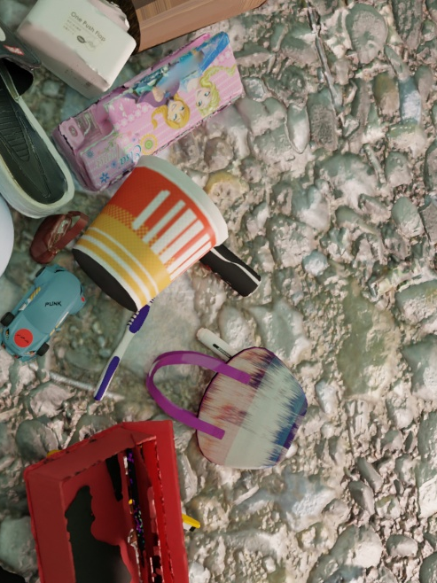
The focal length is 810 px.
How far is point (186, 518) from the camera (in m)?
0.848
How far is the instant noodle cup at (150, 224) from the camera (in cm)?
84.4
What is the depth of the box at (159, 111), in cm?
88.6
